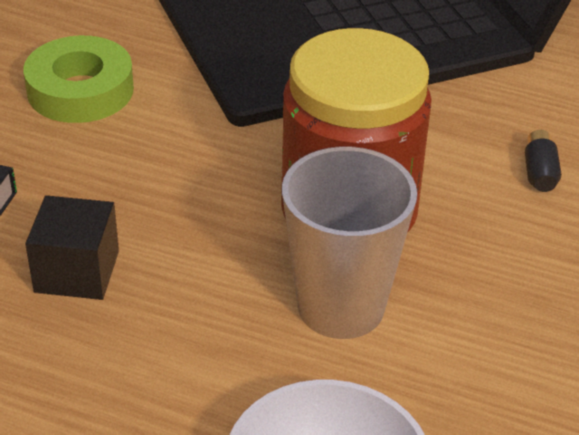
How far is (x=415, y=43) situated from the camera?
81.9 centimetres

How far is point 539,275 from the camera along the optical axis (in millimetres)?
679

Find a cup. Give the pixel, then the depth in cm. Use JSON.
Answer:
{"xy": [339, 260], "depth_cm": 59.4}

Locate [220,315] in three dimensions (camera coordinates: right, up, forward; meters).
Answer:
(-0.036, -0.052, 0.653)

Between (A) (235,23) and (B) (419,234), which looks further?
(A) (235,23)

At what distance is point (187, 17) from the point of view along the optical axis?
0.84m

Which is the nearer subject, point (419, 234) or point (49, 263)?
point (49, 263)

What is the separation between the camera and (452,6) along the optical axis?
853 mm

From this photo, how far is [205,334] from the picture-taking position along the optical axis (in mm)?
642

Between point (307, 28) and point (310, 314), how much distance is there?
262 mm

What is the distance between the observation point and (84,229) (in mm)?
644

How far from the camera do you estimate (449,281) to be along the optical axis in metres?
0.68

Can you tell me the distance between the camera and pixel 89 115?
0.77 metres

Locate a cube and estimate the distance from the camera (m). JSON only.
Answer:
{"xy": [72, 247], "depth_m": 0.635}

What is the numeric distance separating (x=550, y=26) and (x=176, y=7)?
250 mm

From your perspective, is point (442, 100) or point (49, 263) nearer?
point (49, 263)

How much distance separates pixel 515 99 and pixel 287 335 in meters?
0.25

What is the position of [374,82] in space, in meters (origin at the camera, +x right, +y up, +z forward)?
(0.044, 0.069, 0.635)

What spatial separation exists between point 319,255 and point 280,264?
89 mm
